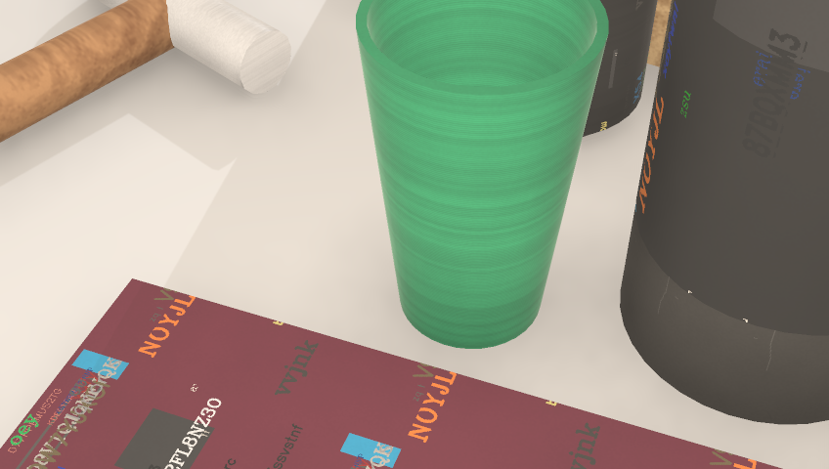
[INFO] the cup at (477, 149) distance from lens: 284 millimetres.
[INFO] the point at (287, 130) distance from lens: 429 millimetres.
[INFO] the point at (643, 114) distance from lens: 435 millimetres.
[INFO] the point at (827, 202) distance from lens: 269 millimetres.
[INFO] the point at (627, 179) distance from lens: 408 millimetres.
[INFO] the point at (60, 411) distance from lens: 318 millimetres.
